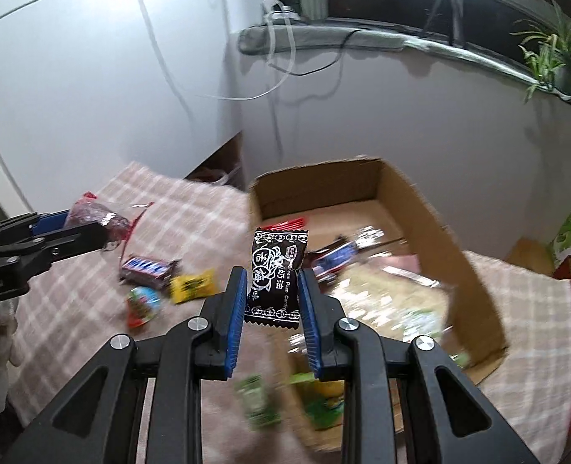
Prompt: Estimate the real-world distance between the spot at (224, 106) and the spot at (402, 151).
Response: The spot at (224, 106) and the spot at (402, 151) are 50.2 cm apart.

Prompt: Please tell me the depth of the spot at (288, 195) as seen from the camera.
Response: The image puts the spot at (288, 195) at a depth of 29.6 cm.

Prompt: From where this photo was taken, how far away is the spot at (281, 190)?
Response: Along the camera's viewing axis, the spot at (281, 190) is 28.8 cm out.

